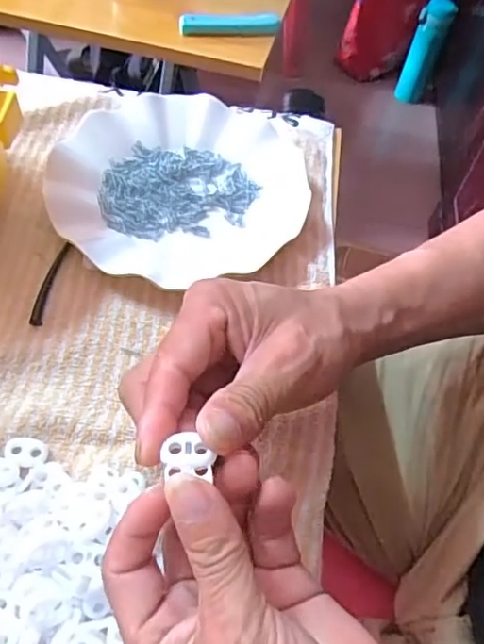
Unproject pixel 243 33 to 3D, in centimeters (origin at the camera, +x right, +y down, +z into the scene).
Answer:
(0.1, -29.0, 57.2)

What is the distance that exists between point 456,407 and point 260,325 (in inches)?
8.68

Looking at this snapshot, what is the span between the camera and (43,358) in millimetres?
341

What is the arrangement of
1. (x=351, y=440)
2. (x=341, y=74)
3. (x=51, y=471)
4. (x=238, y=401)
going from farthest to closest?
1. (x=341, y=74)
2. (x=351, y=440)
3. (x=51, y=471)
4. (x=238, y=401)

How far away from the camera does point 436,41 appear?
4.259 ft

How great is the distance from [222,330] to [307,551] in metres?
0.13

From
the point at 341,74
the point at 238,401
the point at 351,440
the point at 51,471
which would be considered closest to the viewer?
the point at 238,401

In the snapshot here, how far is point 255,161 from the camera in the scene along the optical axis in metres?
0.44

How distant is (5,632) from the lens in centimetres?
24.7

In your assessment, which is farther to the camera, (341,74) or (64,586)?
(341,74)

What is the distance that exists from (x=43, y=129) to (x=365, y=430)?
34.5cm

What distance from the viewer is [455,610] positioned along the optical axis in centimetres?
36.2

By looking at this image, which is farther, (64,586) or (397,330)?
(397,330)

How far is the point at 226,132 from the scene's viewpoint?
454 mm

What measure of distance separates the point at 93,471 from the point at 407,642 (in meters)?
0.25

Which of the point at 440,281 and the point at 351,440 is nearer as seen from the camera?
the point at 440,281

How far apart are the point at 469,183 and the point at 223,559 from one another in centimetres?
87.9

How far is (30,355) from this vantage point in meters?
0.34

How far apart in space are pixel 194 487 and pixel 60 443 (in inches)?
5.14

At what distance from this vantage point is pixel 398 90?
1.39 metres

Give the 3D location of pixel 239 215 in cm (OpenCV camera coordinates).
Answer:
(-0.3, -7.8, 41.6)

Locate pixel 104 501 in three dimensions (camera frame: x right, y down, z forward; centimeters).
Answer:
(-7.0, 9.0, 28.8)

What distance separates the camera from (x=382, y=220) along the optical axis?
1.16m
